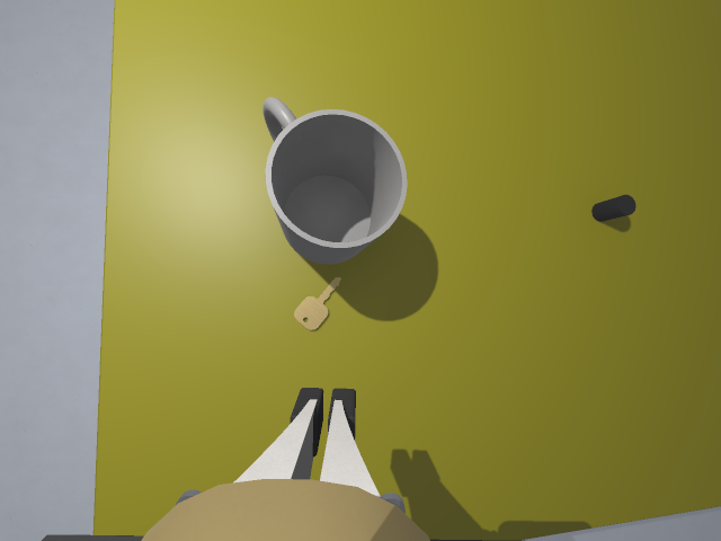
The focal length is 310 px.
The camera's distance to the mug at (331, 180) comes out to 27 cm.
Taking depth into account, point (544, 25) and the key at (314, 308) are 37 cm apart.
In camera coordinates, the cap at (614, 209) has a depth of 29 cm.
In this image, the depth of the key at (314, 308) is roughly 26 cm.
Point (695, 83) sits 35 cm from the camera.
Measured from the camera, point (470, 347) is 28 cm away.
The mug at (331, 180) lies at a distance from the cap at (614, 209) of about 26 cm.
